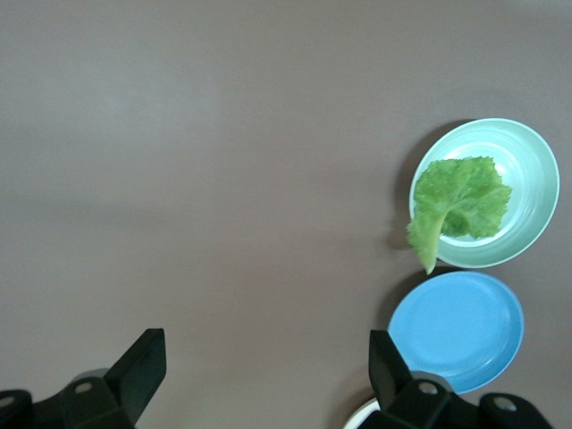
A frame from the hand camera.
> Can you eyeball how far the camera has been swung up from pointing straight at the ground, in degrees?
12°
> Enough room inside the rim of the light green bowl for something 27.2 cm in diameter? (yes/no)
no
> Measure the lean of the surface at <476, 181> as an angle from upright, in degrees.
78°
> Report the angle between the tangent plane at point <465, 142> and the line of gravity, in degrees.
78°
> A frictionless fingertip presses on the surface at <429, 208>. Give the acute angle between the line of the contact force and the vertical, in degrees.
19°
